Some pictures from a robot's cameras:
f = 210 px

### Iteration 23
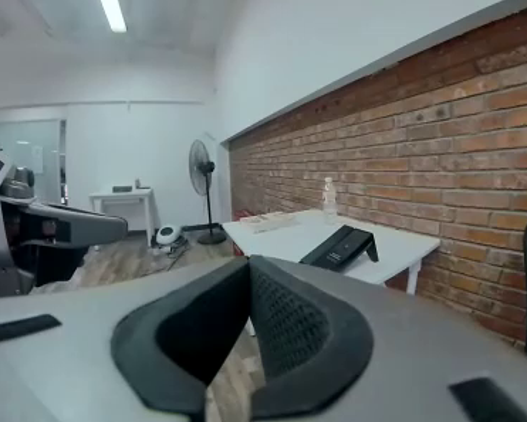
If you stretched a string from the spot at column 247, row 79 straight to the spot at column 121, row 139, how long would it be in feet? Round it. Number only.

8

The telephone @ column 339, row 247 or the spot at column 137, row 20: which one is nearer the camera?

telephone @ column 339, row 247


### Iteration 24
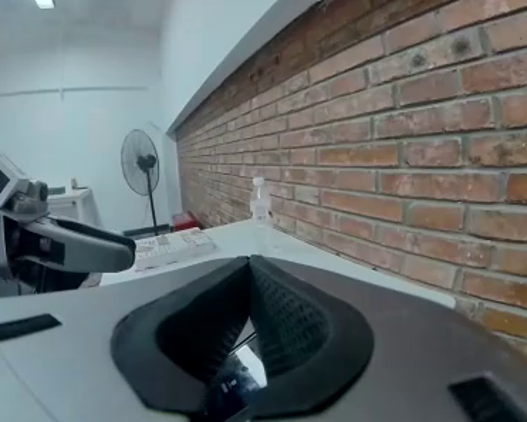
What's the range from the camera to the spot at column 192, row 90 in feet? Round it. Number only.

4

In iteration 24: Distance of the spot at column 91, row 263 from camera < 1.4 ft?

Yes

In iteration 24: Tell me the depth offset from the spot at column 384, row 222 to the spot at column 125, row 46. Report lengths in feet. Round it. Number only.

6

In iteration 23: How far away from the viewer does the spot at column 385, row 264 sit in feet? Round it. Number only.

2

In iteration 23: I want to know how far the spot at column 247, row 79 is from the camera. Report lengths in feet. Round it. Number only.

6

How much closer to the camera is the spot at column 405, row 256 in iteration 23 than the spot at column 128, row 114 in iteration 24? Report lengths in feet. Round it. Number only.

6

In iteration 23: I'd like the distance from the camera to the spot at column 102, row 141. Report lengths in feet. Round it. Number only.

9

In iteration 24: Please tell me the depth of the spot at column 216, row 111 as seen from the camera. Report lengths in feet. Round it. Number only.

4

